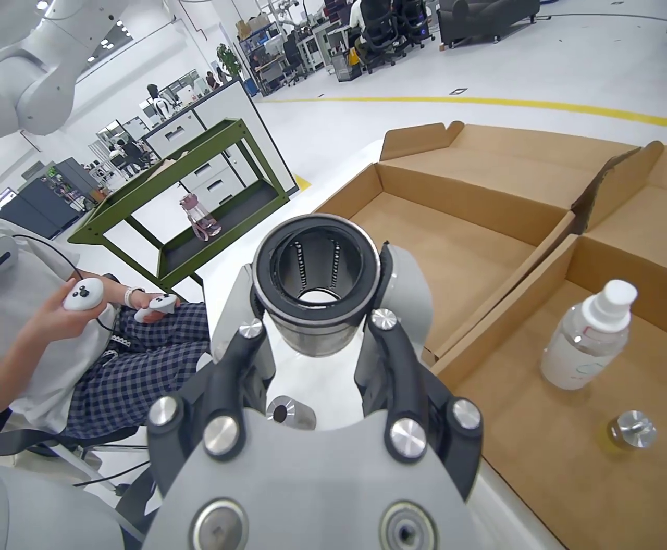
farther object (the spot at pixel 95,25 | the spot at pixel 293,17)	the spot at pixel 293,17
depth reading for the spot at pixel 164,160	3.5 feet
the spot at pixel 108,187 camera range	16.6 feet
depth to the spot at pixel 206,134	3.5 feet
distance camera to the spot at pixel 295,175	7.7 feet
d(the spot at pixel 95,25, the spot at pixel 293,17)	21.4 feet
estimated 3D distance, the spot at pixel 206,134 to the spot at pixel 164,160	0.7 feet
